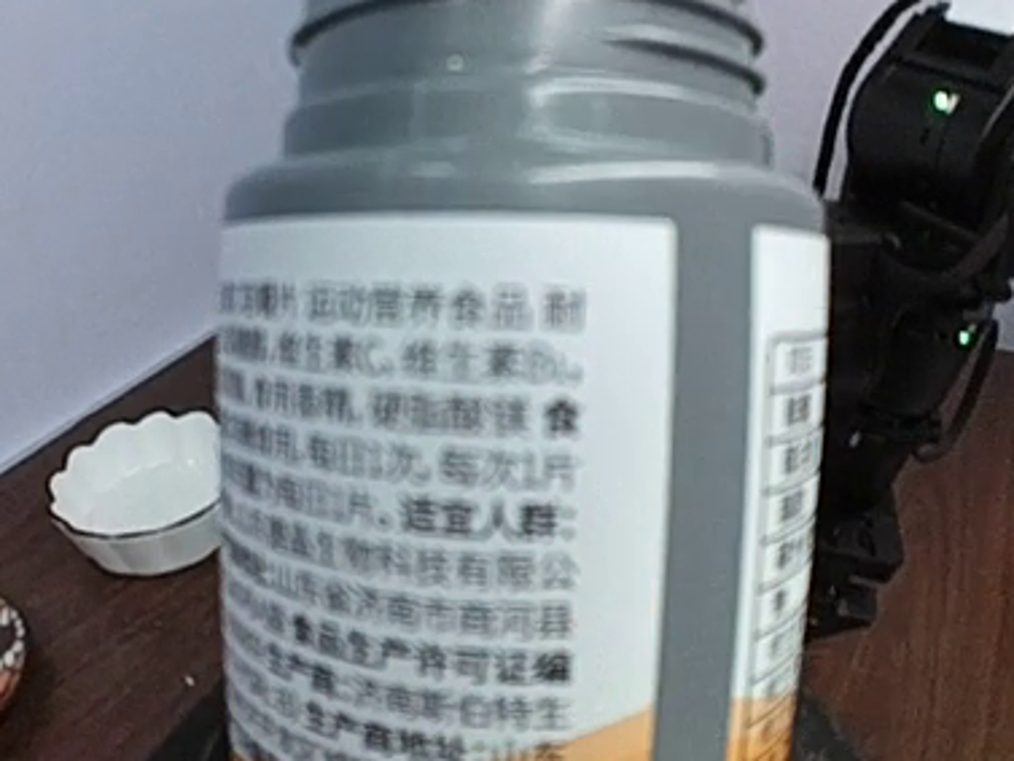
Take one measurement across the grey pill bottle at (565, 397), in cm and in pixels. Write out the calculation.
Physical size ≈ 4.5 cm
Edge pixels: (218, 391), (820, 402)
Size in pixels = sqrt((820 - 218)^2 + (402 - 391)^2) = 602 px
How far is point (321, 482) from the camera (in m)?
0.056
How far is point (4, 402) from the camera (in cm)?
65.4
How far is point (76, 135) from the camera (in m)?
0.700
